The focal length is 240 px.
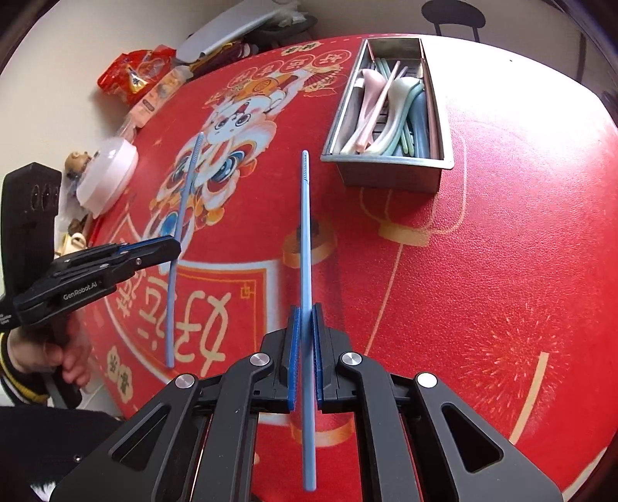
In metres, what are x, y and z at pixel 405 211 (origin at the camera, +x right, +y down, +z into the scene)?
(0.078, -0.035, 0.172)

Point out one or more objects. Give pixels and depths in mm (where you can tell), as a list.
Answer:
- white lidded bowl [108, 173]: 368 mm
- printed red cloth [502, 270]: 127 mm
- steel utensil tray [386, 173]: 166 mm
- matching light blue chopstick [304, 231]

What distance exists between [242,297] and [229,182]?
144mm

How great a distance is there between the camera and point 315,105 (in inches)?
10.38

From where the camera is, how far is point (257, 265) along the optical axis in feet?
0.670

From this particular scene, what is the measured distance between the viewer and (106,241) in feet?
1.247

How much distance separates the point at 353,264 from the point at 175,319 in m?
0.188

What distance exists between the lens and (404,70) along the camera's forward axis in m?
0.231

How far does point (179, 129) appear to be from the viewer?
418 millimetres

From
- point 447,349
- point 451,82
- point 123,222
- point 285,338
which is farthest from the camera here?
point 123,222

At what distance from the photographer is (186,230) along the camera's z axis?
0.262 m

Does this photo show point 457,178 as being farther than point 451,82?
No

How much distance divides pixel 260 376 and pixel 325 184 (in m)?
0.176

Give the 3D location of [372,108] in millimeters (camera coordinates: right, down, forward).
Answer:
(66, -145, 196)

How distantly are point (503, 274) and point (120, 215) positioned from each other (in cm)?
59.3

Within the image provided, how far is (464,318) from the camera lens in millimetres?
129

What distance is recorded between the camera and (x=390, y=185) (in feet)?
0.582

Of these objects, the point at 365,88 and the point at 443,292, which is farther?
the point at 365,88
